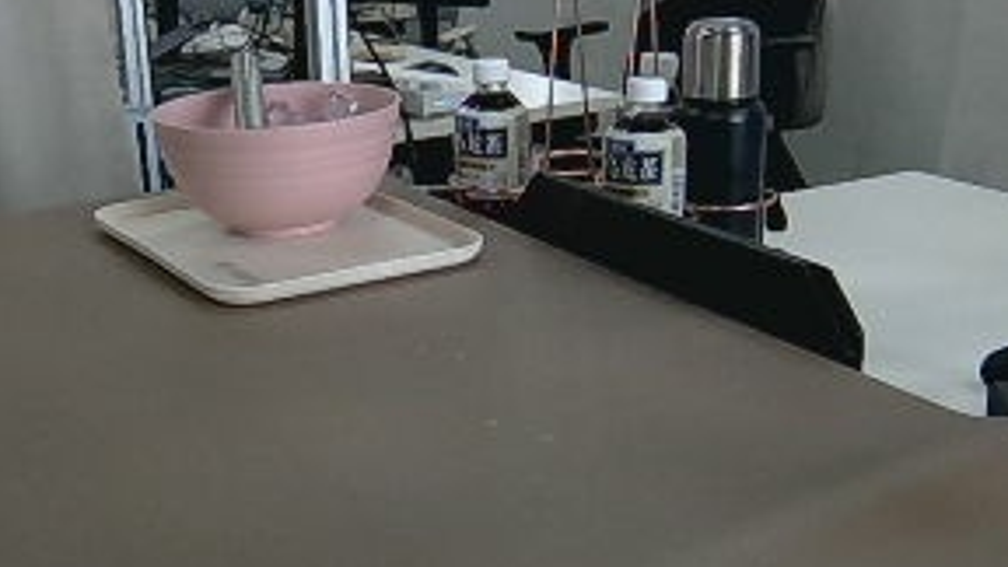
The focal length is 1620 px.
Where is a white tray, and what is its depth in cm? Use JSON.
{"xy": [390, 239], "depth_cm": 122.8}
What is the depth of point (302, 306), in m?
1.102
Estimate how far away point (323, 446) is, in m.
0.862
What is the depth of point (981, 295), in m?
1.349
